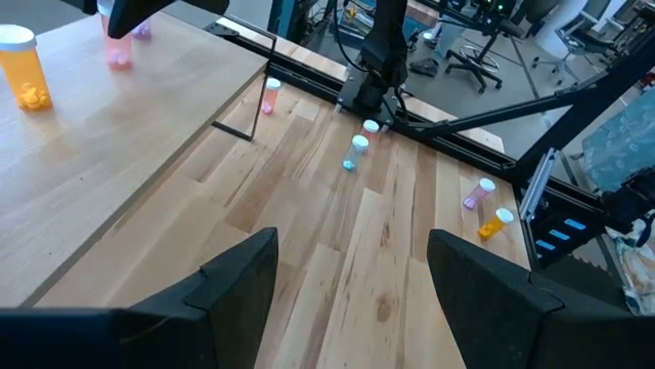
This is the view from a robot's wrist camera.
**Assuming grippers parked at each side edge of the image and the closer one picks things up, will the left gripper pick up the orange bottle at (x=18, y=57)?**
yes

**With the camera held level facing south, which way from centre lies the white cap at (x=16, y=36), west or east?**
east

